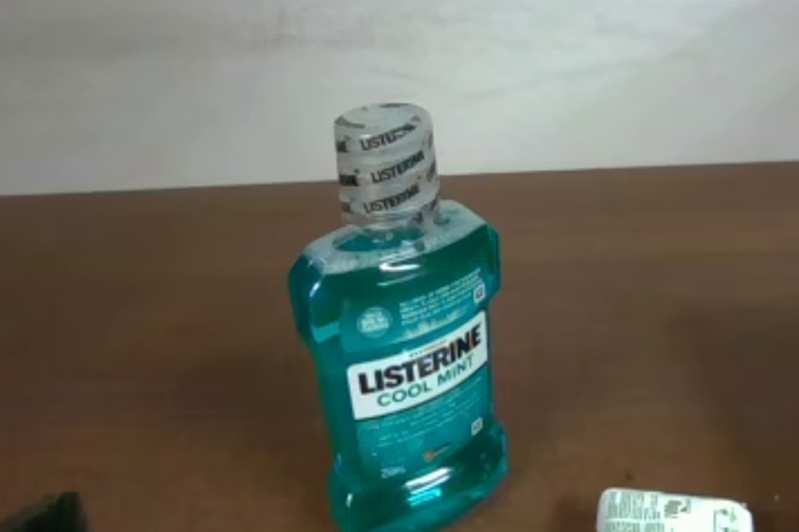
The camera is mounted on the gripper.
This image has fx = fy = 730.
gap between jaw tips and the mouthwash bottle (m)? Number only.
0.146
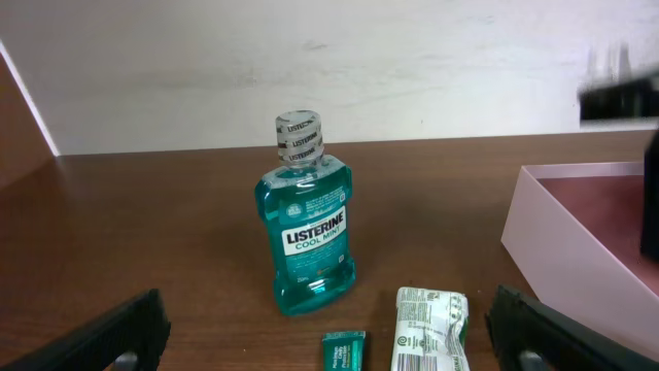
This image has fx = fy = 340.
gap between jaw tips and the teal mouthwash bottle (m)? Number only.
0.146
